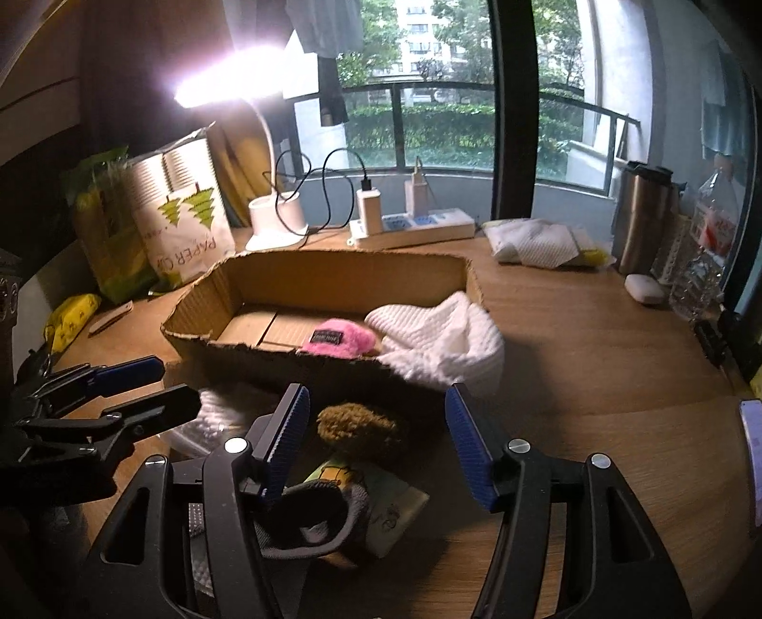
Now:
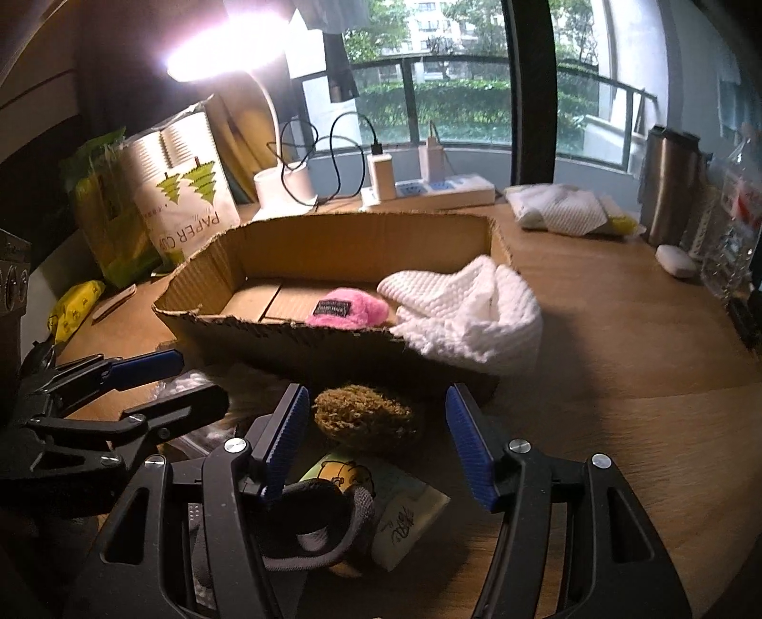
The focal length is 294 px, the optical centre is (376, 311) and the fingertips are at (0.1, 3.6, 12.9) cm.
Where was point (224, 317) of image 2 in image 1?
[236, 344]
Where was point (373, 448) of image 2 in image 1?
[367, 454]
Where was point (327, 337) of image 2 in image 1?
[327, 364]
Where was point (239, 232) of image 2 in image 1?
[238, 261]
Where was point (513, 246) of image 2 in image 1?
[488, 281]
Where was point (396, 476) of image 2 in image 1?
[385, 479]
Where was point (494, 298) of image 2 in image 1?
[466, 332]
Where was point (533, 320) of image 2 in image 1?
[495, 352]
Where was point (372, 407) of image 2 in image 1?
[365, 420]
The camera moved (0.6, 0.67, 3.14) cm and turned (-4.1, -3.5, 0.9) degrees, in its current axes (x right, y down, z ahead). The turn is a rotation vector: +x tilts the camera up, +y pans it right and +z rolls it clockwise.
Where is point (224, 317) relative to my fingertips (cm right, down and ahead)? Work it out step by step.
In image 1: (236, 344)
Lens distortion: too large to triangulate
Depth by eye: about 14.9 cm
Right of the camera: about -8.5 cm
Down from the camera: about 0.4 cm
From the fingertips = (right, down, depth) - fingertips = (-8.5, 0.4, 14.9) - (0.1, 3.6, 12.9) = (-8.6, -3.2, 2.0) cm
Would the fingertips close on that exact spot? no
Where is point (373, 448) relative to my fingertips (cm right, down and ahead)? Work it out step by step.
In image 1: (367, 454)
Lens distortion: too large to triangulate
Depth by eye: about 12.0 cm
Right of the camera: about -0.1 cm
Down from the camera: about 6.1 cm
From the fingertips = (right, down, depth) - fingertips = (-0.1, 6.1, 12.0) - (0.1, 3.6, 12.9) = (-0.2, 2.5, -0.9) cm
Would the fingertips close on that exact spot? no
